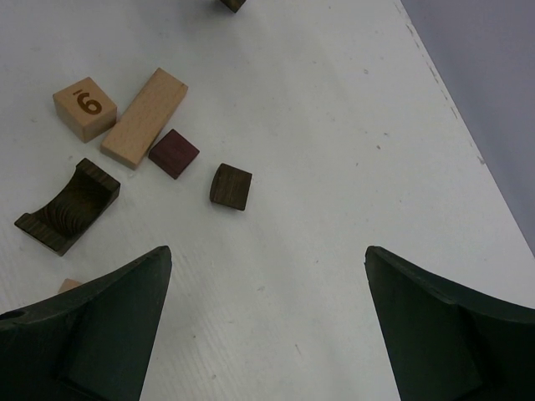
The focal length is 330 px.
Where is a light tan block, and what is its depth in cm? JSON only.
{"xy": [130, 138], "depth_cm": 25.1}
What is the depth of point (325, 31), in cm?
40.2
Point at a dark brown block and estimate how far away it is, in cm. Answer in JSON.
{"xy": [173, 154], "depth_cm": 26.5}
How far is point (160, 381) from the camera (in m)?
0.23
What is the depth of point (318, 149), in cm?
35.3
